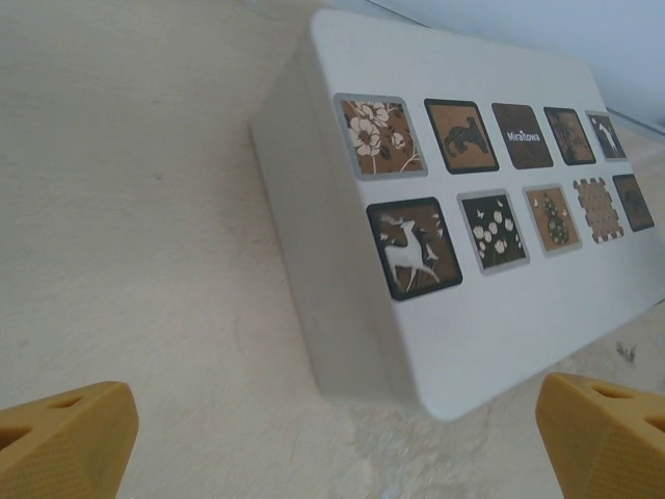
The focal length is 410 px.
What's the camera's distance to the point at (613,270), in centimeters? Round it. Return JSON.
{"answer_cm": 23}
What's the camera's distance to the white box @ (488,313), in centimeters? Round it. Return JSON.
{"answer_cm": 17}
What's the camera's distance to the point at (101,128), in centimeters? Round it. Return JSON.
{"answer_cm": 20}
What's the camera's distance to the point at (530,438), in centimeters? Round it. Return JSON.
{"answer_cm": 28}
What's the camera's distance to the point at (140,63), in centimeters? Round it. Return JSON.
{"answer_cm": 22}
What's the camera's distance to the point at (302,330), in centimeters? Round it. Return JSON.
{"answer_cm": 22}
